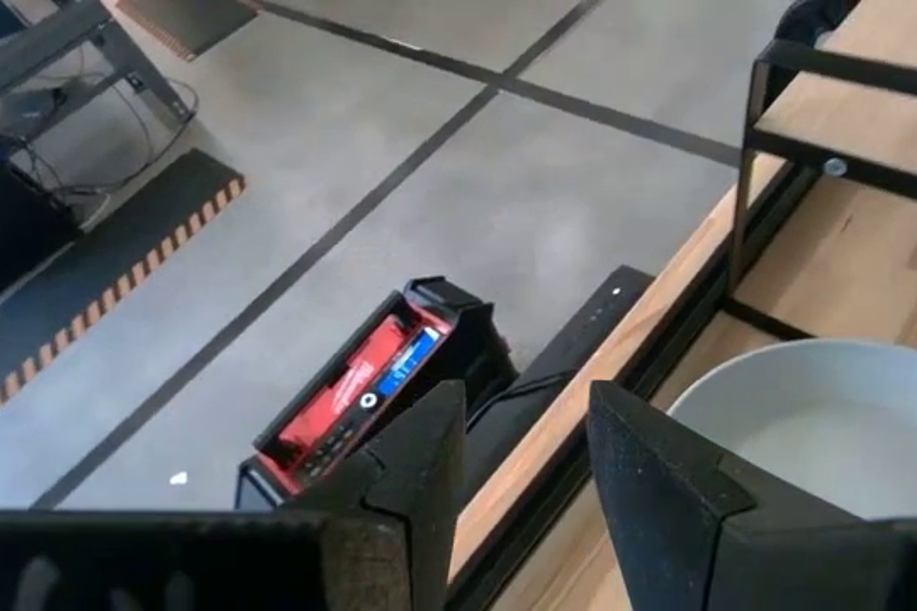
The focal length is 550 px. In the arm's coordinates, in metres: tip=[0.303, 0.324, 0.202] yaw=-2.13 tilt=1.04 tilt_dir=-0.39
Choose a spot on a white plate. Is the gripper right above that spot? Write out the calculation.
White plate: at (885, 430)
Going straight down, the gripper lands at: (626, 599)
Gap right in the image ≈ 0.139 m
Gap up in the image ≈ 0.070 m
Image right, in the arm's axes = (cos(yaw), sin(yaw)) = (cos(-2.13), sin(-2.13)) = (-0.531, -0.848)
Image up, in the arm's axes = (-sin(yaw), cos(yaw)) = (0.848, -0.531)
Move = gap right × image right + gap up × image up = 0.139 × (-0.531, -0.848) + 0.070 × (0.848, -0.531) = (-0.014, -0.155) m
Target = tip + move = (0.303, 0.324) + (-0.014, -0.155) = (0.289, 0.169) m
Length of the move = √((-0.014)² + (-0.155)²) = 0.156 m
Lined up (within 0.02 m)? 0.156 ≥ 0.02, so no
